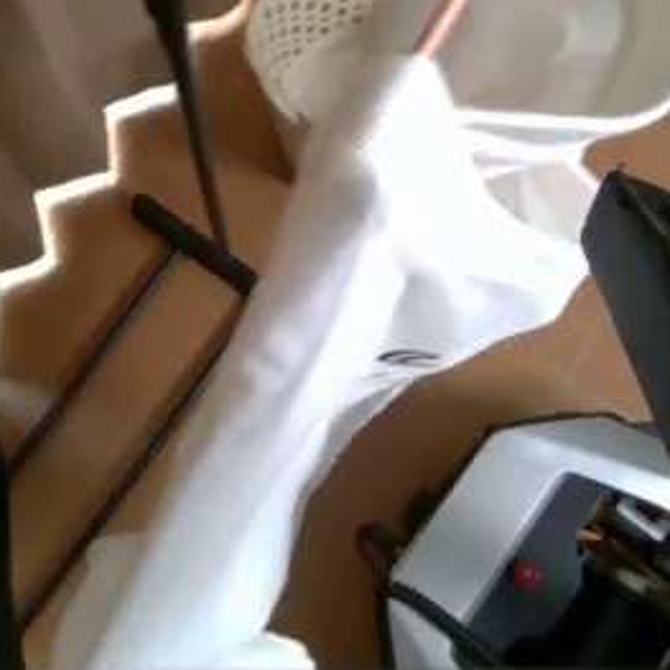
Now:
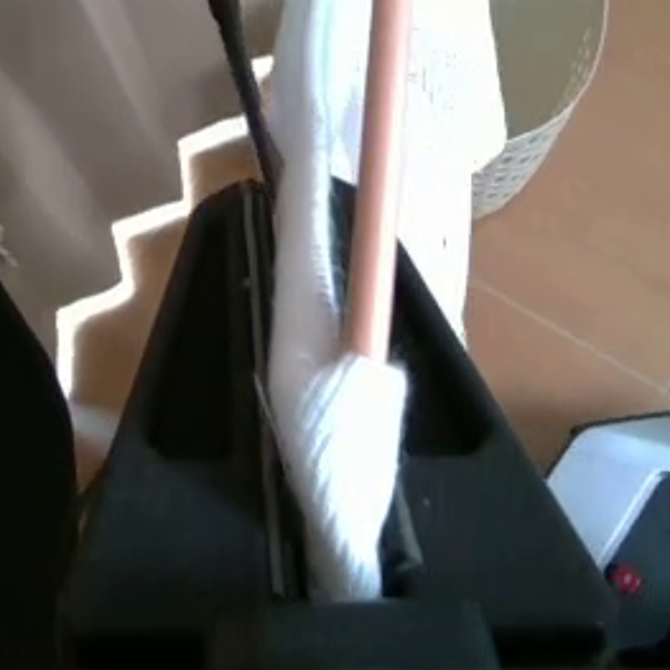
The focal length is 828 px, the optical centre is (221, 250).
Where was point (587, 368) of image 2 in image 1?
[499, 354]
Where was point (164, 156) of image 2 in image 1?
[90, 126]
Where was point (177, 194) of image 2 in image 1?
[103, 164]
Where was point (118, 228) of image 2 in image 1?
[40, 199]
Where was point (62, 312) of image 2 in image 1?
out of view
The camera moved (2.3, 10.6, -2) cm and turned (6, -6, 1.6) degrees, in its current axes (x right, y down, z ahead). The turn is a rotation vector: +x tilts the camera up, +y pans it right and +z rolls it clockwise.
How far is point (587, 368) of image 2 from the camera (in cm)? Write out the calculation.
Same point in image 1: (499, 354)
Lens distortion: small
With the camera's turn undone = (499, 354) rotated by (-6, 6, -1.6) degrees = (610, 441)
Parallax in y = 441 - 368 = 73 px
Pixels from centre = 441 - 250 = 191 px
Depth = (focal length · move down - pixels from centre · move ahead) / parallax = (828 · 10.6 - 191 · (-2)) / 73 = (8776.8 - (-382)) / 73 = 9158.8 / 73 = 125.5 cm
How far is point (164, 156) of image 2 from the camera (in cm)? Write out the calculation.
Same point in image 1: (90, 126)
Lens distortion: small
With the camera's turn undone = (90, 126) rotated by (-6, 6, -1.6) degrees = (177, 217)
Parallax in y = 217 - 156 = 61 px
Pixels from centre = 217 - 250 = -33 px
Depth = (focal length · move down - pixels from centre · move ahead) / parallax = (828 · 10.6 - (-33) · (-2)) / 61 = (8776.8 - 66) / 61 = 8710.8 / 61 = 142.8 cm
